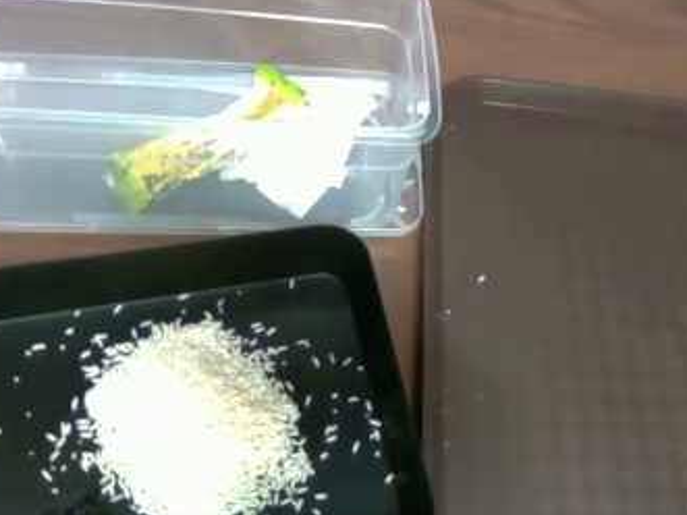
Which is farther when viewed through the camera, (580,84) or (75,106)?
(580,84)

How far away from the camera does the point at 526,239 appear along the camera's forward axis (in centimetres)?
44.1

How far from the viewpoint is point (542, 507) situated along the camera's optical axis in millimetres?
351

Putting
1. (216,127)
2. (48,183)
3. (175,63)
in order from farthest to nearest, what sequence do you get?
(175,63) > (48,183) > (216,127)

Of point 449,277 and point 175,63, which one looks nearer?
point 449,277

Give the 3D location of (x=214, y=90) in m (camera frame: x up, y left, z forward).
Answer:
(0.112, 0.085, 0.469)

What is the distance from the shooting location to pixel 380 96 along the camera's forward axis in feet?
1.549

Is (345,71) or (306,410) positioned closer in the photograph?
(306,410)

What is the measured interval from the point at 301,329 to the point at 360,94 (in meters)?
0.175

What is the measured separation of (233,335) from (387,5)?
0.725 feet

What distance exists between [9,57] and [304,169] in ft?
0.725

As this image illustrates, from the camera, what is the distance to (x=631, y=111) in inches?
19.77

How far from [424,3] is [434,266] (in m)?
0.158

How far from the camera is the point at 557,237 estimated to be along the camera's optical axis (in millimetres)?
442

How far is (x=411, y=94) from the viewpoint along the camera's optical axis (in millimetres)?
399

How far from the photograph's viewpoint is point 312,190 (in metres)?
0.414

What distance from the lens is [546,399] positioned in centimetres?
38.3

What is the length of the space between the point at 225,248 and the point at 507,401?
7.25 inches

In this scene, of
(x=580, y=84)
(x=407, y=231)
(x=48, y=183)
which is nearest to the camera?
(x=48, y=183)

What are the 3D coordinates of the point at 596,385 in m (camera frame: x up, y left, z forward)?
(-0.076, -0.152, 0.389)

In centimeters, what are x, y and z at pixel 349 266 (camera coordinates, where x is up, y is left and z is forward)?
(-0.6, -0.5, 40.4)

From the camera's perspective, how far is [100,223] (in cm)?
42.2

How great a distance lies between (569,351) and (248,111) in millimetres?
256
